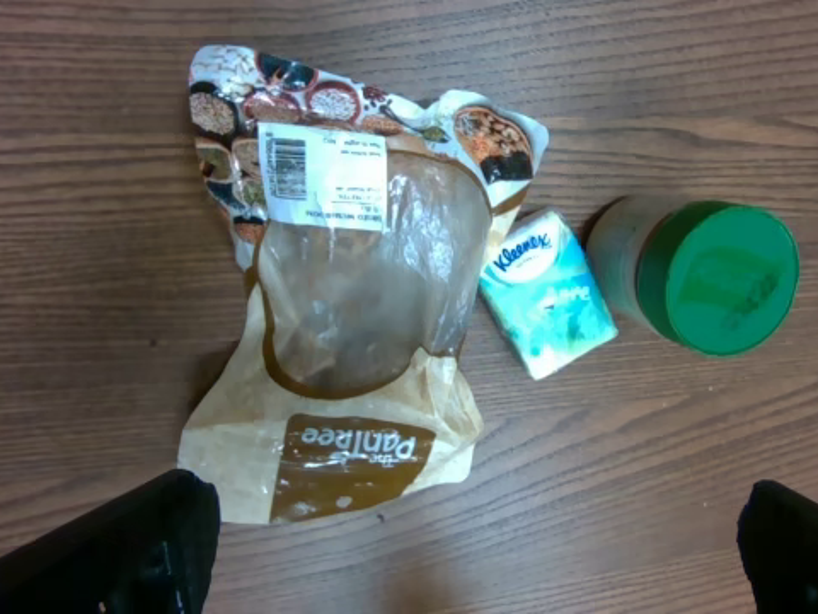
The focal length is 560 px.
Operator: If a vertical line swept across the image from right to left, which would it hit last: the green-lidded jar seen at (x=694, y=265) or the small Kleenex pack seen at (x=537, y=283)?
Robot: The small Kleenex pack
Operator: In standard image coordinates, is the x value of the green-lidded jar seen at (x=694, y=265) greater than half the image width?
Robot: Yes
